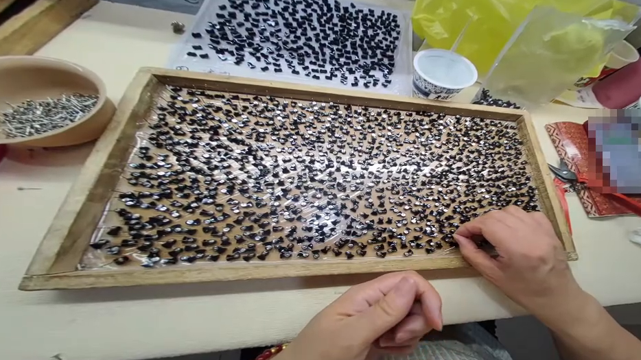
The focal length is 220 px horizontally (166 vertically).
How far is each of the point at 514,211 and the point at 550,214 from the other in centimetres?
10.9

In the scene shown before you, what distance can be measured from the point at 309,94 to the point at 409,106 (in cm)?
12.4

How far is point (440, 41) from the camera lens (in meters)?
0.303

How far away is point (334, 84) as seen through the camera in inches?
11.97

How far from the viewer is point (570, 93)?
283mm

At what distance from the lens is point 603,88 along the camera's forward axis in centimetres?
27.3

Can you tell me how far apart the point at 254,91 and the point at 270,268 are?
0.252 metres

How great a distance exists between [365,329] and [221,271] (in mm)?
132

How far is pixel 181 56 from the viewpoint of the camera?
0.333 metres

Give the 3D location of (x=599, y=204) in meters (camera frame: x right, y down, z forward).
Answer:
(0.372, 0.042, 0.191)

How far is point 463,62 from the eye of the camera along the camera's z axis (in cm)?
25.5

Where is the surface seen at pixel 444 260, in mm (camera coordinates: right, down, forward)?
(119, 105, 181)

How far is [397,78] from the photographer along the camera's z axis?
0.307 metres

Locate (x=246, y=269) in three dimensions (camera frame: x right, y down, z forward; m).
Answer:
(-0.056, 0.098, 0.202)

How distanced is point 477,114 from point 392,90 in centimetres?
12.7

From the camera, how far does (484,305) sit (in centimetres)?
17.6

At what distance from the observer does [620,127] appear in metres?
0.221

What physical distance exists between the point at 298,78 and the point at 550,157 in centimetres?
39.1
